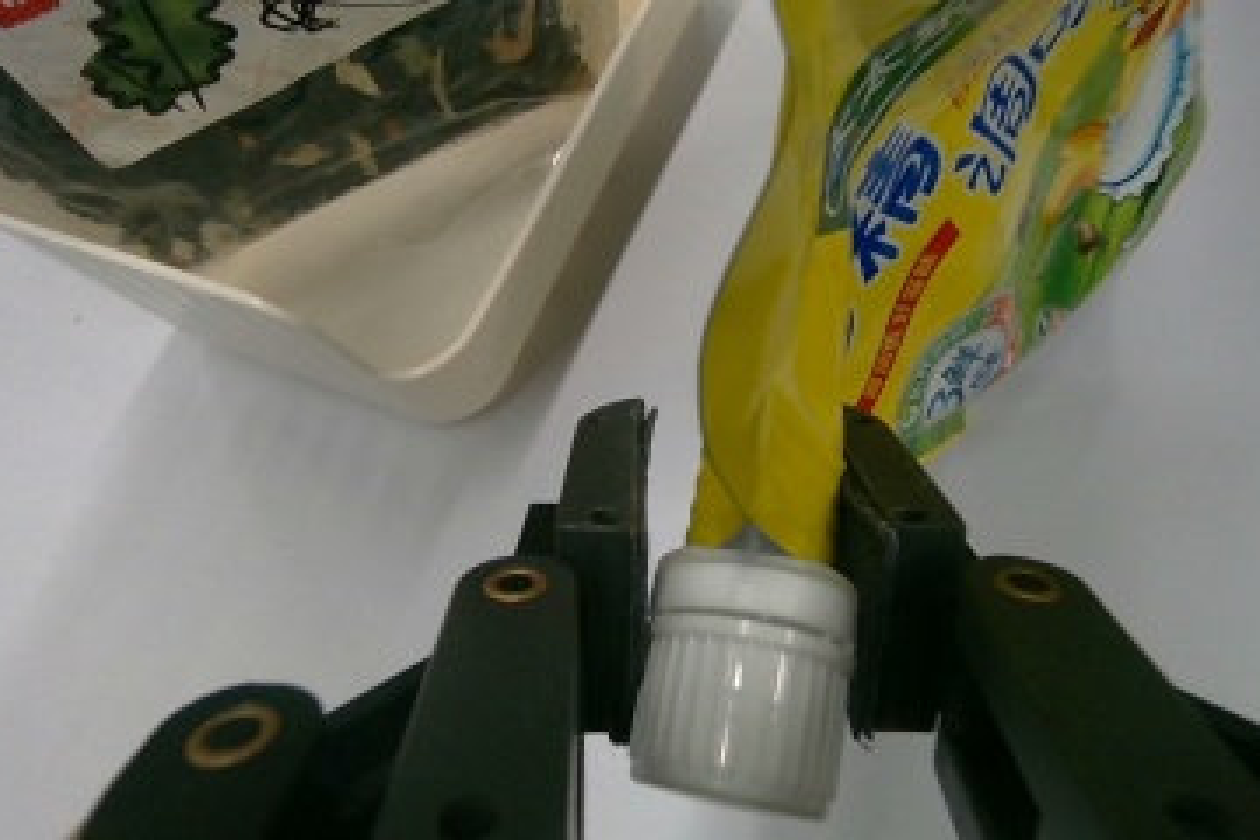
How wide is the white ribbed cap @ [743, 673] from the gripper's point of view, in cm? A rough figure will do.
Somewhere near 2 centimetres.
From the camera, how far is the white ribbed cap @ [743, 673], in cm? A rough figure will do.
Depth: 7 centimetres.
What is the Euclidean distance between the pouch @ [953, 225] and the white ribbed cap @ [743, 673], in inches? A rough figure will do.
Estimated: 3 inches.
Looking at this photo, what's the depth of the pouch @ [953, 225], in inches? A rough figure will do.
About 5 inches.
